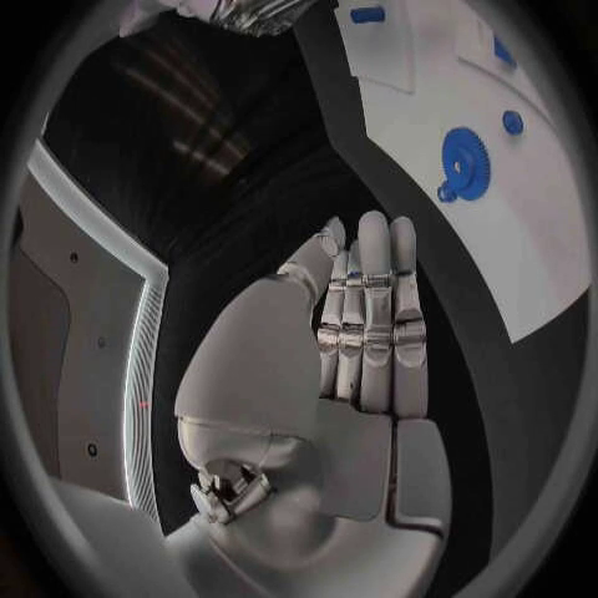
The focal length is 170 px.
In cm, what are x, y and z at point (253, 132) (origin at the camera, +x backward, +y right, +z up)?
(-79.7, -28.7, 78.9)

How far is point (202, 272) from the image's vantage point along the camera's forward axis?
1.130 m

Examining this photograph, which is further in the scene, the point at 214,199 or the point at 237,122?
the point at 214,199

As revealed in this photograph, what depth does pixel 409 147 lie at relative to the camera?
0.601 ft

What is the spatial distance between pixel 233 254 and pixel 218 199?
1.292 feet

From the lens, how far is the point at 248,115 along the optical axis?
0.710 meters

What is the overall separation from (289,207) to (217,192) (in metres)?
0.568

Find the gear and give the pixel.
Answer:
(466, 163)

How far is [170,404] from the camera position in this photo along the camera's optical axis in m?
1.004

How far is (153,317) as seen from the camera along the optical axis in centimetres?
122.7

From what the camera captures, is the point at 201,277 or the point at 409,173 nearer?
the point at 409,173

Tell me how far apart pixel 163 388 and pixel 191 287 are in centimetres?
74.0

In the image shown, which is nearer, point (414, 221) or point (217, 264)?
point (414, 221)

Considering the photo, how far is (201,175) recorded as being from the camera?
902mm

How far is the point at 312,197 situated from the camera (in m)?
0.884

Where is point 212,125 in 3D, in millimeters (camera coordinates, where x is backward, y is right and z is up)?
(-697, -514, 800)

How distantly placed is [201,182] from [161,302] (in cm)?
100.1

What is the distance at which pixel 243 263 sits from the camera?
3.175 feet
